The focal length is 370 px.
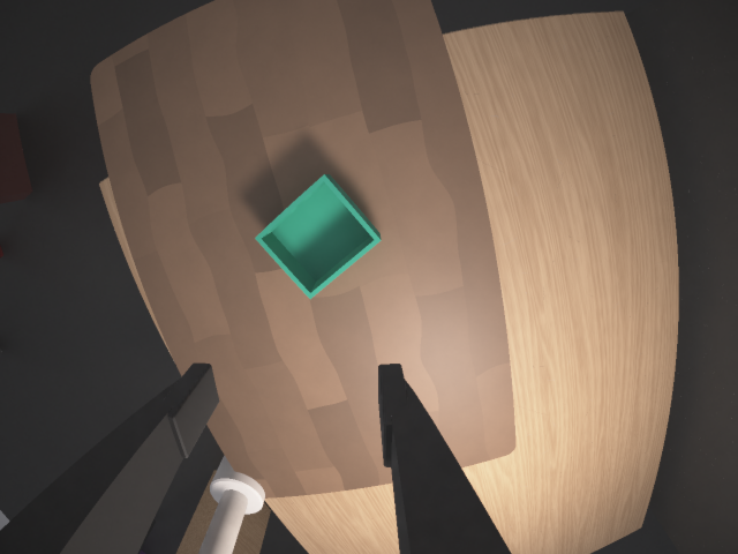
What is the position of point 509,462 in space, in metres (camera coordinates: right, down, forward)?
(0.214, 0.282, 0.484)

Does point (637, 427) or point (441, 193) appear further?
point (637, 427)

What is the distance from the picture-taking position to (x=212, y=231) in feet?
1.27

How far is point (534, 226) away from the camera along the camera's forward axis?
38.7 cm

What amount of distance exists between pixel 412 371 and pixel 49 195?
4.958 feet

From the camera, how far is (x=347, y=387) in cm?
44.1

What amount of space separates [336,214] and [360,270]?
0.220 ft

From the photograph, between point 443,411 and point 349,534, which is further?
point 349,534

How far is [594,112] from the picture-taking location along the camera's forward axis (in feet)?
1.14

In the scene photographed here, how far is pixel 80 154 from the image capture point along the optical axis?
100.1cm

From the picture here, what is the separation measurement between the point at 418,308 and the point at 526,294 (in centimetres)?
13.2

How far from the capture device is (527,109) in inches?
13.79

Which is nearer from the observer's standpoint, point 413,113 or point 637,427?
point 413,113

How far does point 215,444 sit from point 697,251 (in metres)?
1.64

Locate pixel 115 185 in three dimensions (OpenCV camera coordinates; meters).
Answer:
(-0.313, -0.113, 0.371)

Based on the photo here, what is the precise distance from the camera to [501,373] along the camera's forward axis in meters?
0.44

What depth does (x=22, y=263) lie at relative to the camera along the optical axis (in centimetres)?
111.6
